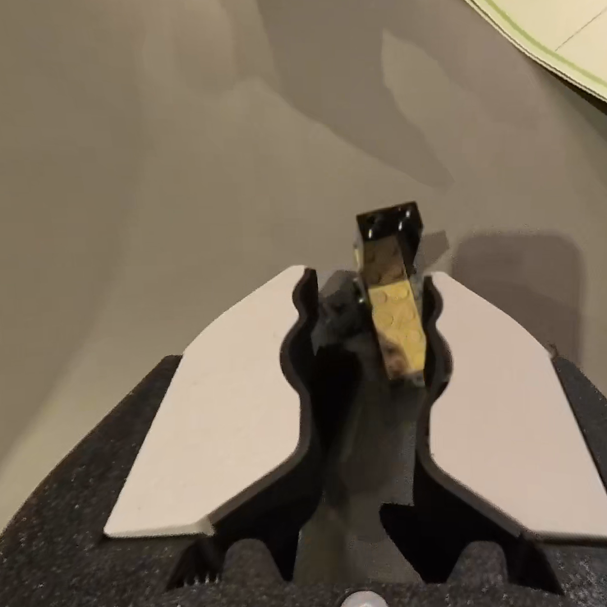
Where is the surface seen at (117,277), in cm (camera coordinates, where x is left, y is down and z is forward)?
(6.9, -1.0, 18.8)

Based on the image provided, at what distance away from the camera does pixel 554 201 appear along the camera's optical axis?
0.546 feet

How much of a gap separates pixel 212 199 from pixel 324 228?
47 millimetres

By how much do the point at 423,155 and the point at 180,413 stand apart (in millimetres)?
144

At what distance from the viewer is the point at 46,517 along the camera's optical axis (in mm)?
69

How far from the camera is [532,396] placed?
3.08 inches

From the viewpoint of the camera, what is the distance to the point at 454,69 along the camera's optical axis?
18.5cm

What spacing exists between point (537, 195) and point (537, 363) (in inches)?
4.32

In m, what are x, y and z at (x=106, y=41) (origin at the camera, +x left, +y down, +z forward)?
(0.082, -0.113, 0.213)

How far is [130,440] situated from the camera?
0.079 meters

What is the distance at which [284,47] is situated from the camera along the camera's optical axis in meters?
0.199

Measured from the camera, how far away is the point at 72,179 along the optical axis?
20.0 centimetres

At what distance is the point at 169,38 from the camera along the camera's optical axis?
209 millimetres

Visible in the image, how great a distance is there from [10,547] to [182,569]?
2.3cm

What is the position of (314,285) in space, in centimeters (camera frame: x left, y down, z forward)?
(-0.4, -0.5, 12.7)

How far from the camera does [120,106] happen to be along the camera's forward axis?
205 millimetres
